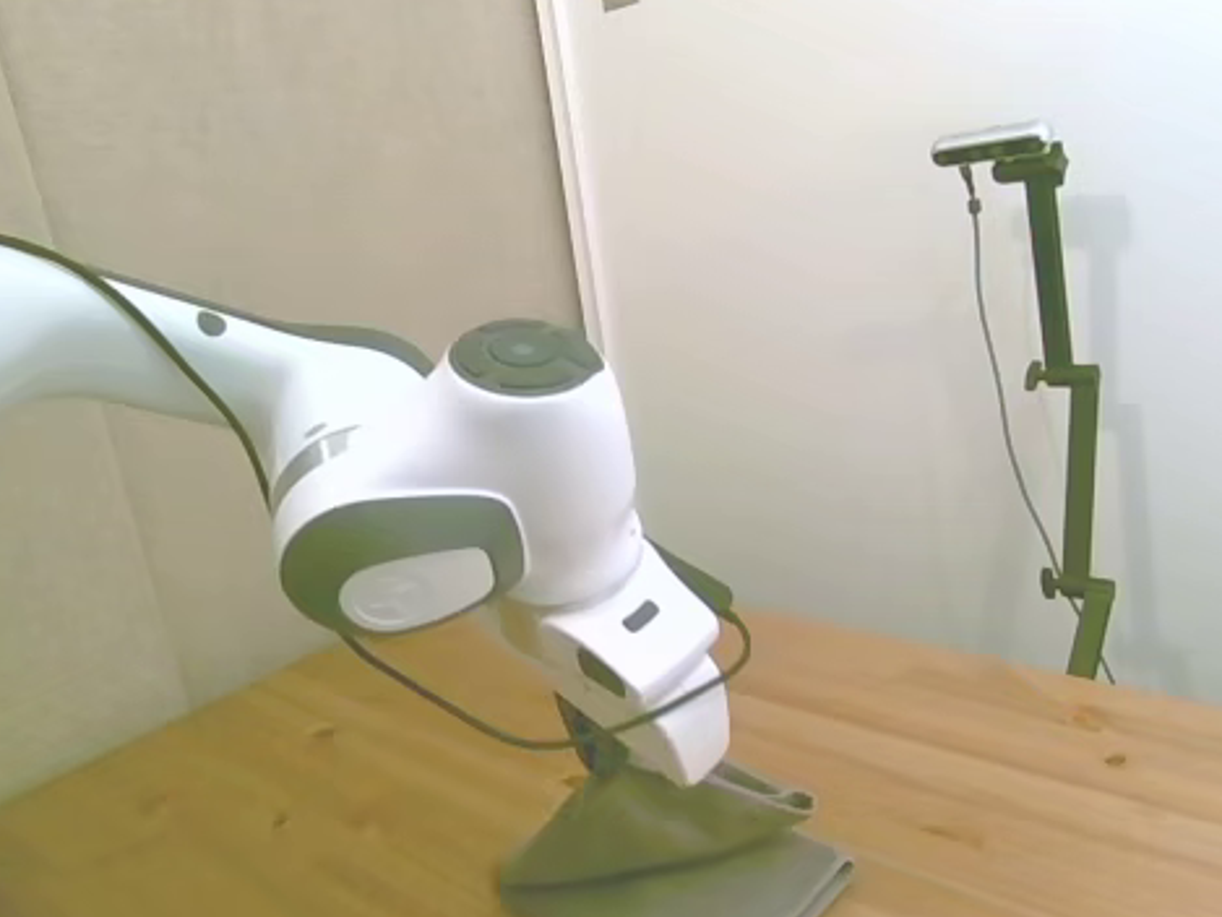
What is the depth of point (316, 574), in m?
0.457
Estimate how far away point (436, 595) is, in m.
0.476
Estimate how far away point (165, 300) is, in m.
0.490
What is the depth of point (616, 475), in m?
0.501
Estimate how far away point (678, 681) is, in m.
0.543
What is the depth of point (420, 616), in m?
0.481
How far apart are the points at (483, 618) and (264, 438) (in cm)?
19.3
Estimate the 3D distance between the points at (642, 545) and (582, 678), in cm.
10.0
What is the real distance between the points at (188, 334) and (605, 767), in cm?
37.4
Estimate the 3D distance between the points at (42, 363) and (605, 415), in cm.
24.2
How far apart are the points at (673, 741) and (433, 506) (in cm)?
19.0
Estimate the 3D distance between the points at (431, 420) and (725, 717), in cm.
24.1
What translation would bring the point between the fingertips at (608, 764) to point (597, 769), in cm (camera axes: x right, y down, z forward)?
-0.6, -0.1, -1.4
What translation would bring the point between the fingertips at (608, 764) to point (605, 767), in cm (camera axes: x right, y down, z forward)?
0.0, -0.5, -2.3
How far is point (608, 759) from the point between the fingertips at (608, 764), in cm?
3.0
